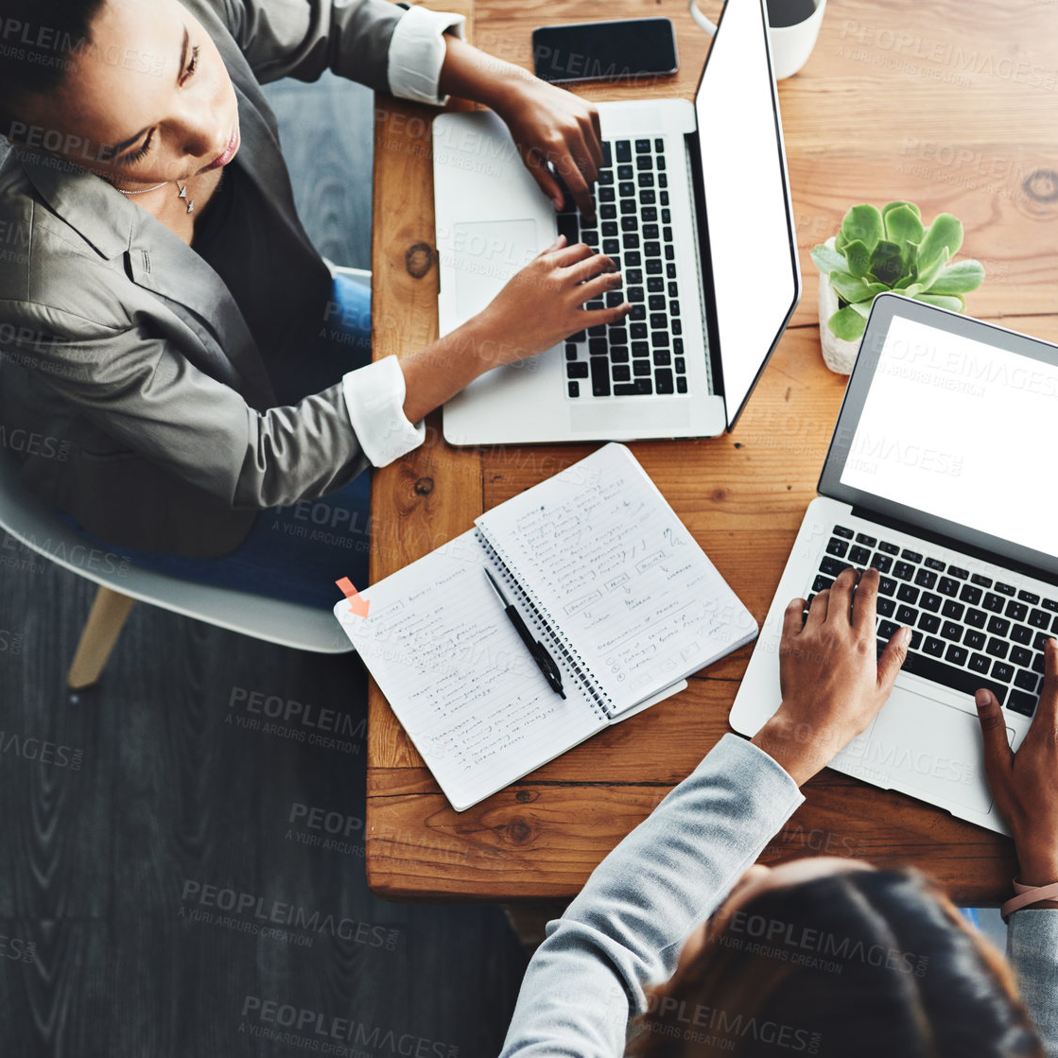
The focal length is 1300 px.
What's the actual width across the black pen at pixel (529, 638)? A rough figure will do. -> 1 centimetre
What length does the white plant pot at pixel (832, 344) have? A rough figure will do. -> 11 centimetres
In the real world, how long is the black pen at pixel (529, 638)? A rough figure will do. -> 12 centimetres
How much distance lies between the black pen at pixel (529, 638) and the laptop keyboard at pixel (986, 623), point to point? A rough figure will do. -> 36 centimetres
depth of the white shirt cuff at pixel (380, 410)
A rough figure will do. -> 111 centimetres
